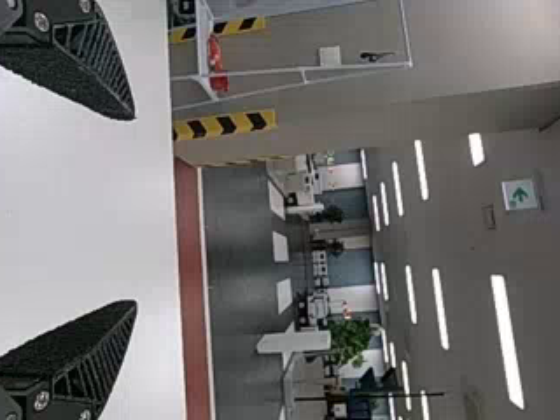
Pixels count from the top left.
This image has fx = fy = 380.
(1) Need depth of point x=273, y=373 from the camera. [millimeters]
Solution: 5533mm.
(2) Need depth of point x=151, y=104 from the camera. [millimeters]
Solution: 607mm.
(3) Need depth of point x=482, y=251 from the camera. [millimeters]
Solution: 4179mm.
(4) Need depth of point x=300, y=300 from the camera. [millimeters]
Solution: 8981mm.
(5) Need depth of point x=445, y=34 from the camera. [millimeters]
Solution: 2169mm.
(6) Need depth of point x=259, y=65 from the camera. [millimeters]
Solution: 2318mm.
